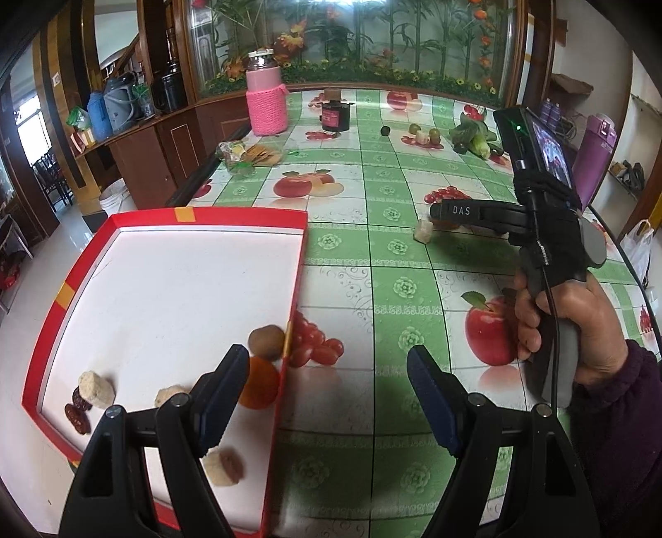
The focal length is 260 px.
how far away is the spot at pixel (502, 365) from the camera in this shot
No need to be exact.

~0.16 m.

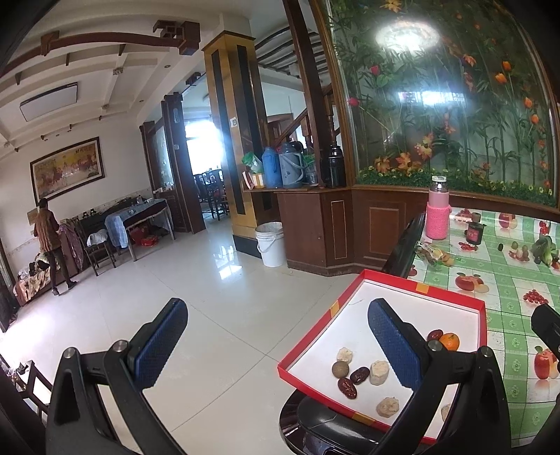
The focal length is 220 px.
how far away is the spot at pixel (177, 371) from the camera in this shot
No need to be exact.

~1.01 m.

